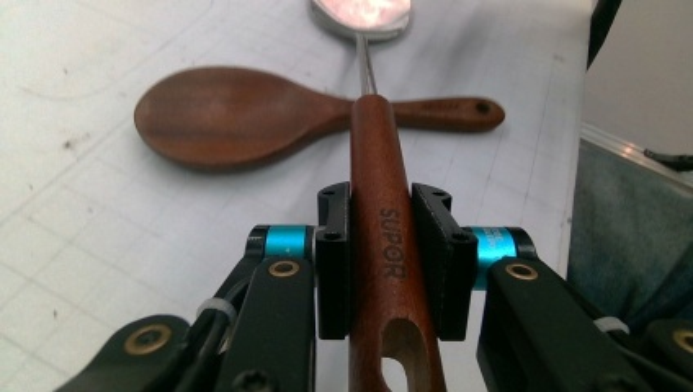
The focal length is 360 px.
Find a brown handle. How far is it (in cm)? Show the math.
Position in the image: (473, 115)
Edge pixels: (448, 98), (448, 129)
Apparent size = 129 - 98 = 31 px
Physical size ~ 1.9 cm
Distance = focal length * physical size / apparent size = 360 * 1.9 / 31 = 22.1 cm
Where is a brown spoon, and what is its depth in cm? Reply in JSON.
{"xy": [224, 118], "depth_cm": 19.8}
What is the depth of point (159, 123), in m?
0.183
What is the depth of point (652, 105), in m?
1.383
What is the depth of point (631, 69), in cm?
148.7
